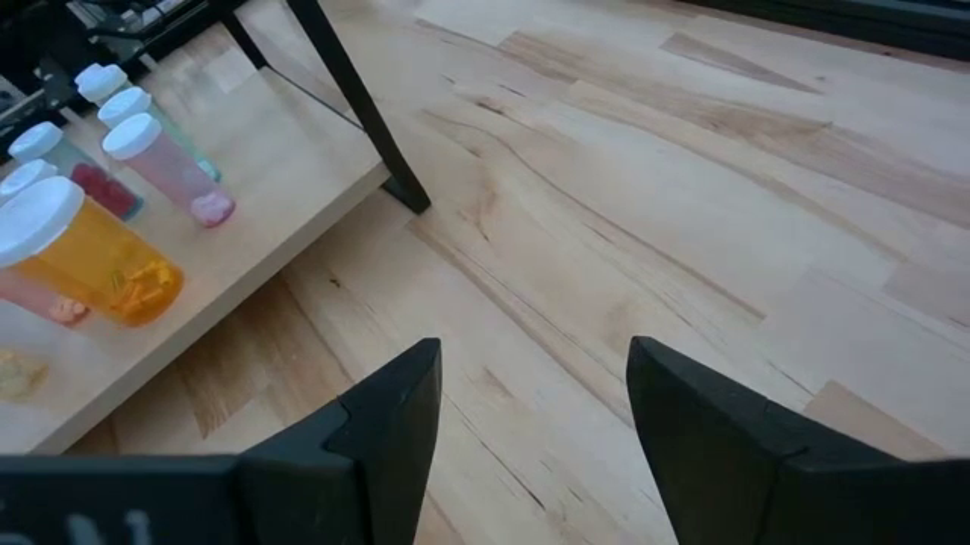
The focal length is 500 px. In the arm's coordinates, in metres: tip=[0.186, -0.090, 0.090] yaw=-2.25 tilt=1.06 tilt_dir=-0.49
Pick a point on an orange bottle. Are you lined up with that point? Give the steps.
Orange bottle: at (91, 249)
Where the gripper would land if lowered straight down: (603, 483)
Gap right in the image ≈ -0.195 m
Gap up in the image ≈ 0.089 m
Image right, in the arm's axes = (cos(yaw), sin(yaw)) = (cos(-2.25), sin(-2.25)) = (-0.628, -0.778)
Image up, in the arm's axes = (-sin(yaw), cos(yaw)) = (0.778, -0.628)
Move = gap right × image right + gap up × image up = -0.195 × (-0.628, -0.778) + 0.089 × (0.778, -0.628) = (0.192, 0.096) m
Target = tip + move = (0.186, -0.090) + (0.192, 0.096) = (0.378, 0.006) m
Length of the move = √(0.192² + 0.096²) = 0.215 m
Lined up (within 0.02 m)? 0.215 ≥ 0.02, so no
